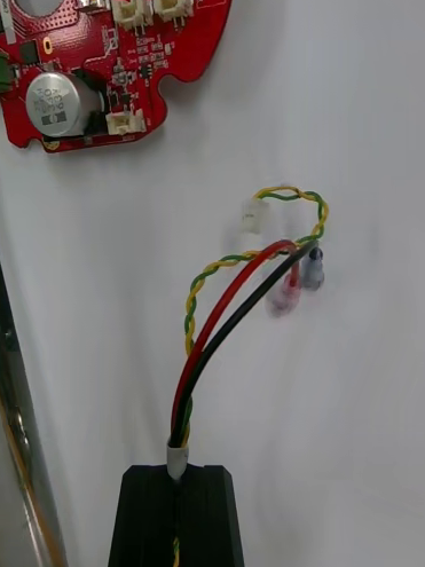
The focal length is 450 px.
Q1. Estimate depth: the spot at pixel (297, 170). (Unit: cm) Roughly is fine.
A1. The depth is 13 centimetres.

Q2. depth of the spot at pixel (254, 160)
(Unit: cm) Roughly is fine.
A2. Looks like 13 centimetres.

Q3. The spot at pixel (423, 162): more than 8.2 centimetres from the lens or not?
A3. Yes

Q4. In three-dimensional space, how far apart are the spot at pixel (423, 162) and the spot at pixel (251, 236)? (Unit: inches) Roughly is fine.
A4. ~2 inches

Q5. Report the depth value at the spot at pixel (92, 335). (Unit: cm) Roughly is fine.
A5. Maybe 15 centimetres.

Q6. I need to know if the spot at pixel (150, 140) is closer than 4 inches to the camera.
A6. No

